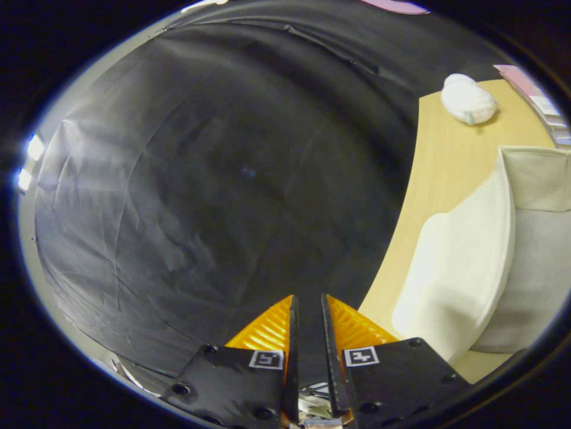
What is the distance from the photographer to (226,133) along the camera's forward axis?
1.520 ft

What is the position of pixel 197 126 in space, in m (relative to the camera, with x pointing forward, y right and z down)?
(0.440, -0.247, -0.271)

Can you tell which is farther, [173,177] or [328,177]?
[328,177]

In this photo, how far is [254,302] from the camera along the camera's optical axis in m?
0.494

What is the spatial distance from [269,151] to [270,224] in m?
0.222

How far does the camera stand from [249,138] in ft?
1.571

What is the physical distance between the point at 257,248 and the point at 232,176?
22.3cm

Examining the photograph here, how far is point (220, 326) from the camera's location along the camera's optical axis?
46.7 cm

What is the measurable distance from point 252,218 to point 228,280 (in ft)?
0.671

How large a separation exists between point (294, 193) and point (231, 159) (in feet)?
0.644

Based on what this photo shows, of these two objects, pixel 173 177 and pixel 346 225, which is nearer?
pixel 173 177

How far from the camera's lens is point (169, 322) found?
1.428 feet

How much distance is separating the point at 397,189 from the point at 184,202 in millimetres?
610

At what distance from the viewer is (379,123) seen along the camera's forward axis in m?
0.507

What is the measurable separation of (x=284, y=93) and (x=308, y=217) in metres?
0.432

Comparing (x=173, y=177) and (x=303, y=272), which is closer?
(x=173, y=177)

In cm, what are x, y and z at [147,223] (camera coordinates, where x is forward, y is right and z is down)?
(42.7, -37.4, 2.1)

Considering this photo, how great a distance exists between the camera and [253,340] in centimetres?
7.8

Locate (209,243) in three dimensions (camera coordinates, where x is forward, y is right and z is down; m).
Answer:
(0.475, -0.200, 0.083)

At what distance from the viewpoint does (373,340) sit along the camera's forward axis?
2.76 inches

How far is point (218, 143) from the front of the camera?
461 mm
